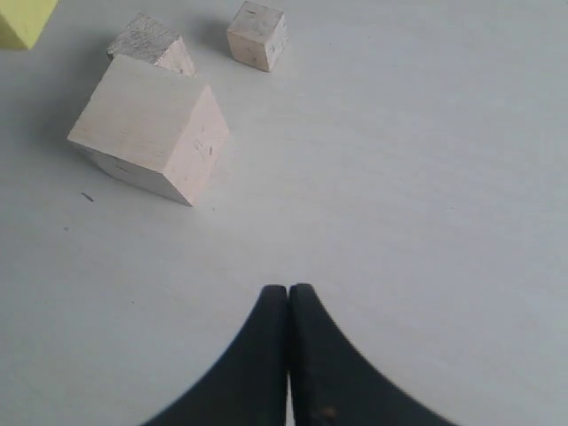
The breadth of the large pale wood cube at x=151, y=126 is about 10.8 centimetres.
